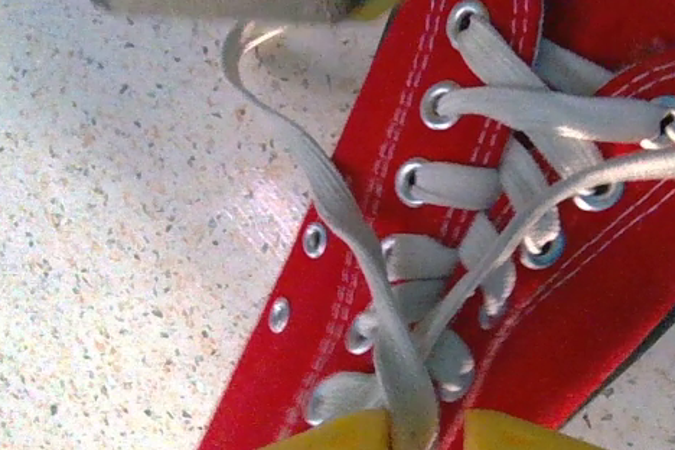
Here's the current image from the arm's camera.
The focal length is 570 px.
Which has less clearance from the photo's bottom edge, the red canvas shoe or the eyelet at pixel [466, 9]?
The red canvas shoe.
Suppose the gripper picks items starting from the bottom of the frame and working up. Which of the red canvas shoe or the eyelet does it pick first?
The red canvas shoe.
